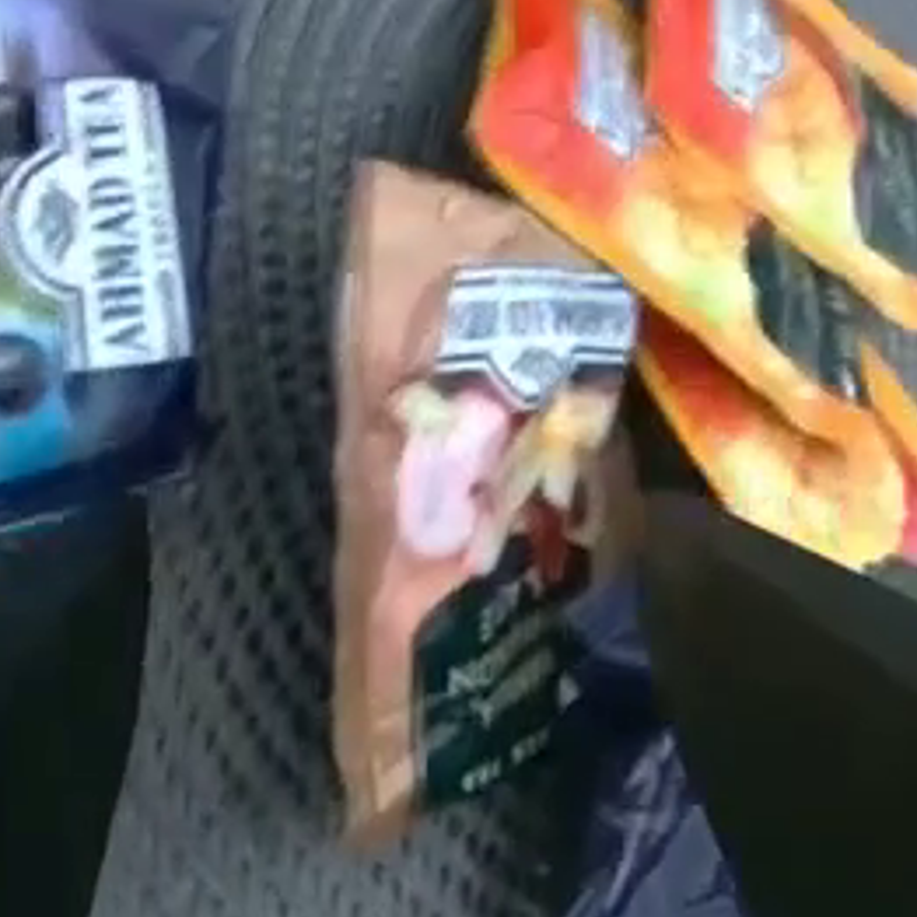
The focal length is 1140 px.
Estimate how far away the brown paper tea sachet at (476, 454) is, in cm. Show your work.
Real span ≈ 6.9 cm
Opposite edges: (453, 799), (494, 202)
Apparent span = sqrt((494 - 453)^2 + (799 - 202)^2) = 598 px
Depth = focal length * real span / apparent span = 1140 * 6.9 / 598 = 13.2 cm
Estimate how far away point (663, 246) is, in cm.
14.6
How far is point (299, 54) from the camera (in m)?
0.148
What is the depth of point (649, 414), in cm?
14.6
